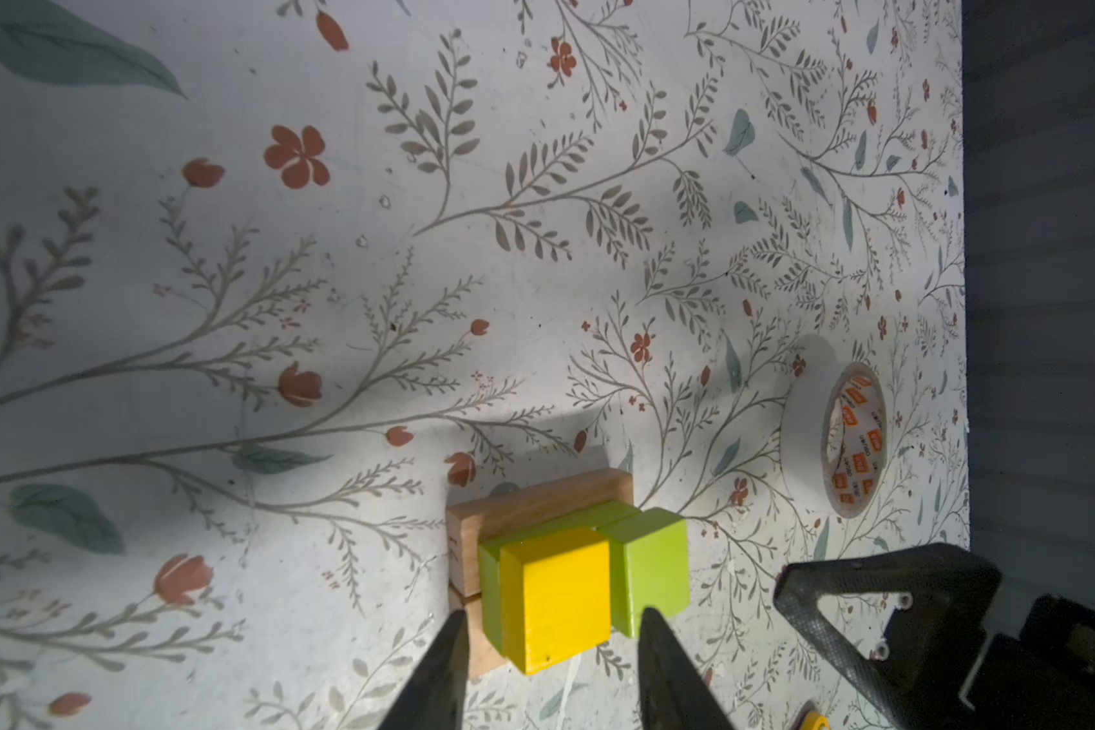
(1) How wide must the gripper open to fit around the yellow cube? Use mm.
Solution: 33
(2) Range to the tape roll? Use mm.
Solution: 252
(3) What is the distance between the yellow cube at <554, 570> and the green block at <648, 540>, measured point to point? Use mm.
Solution: 36
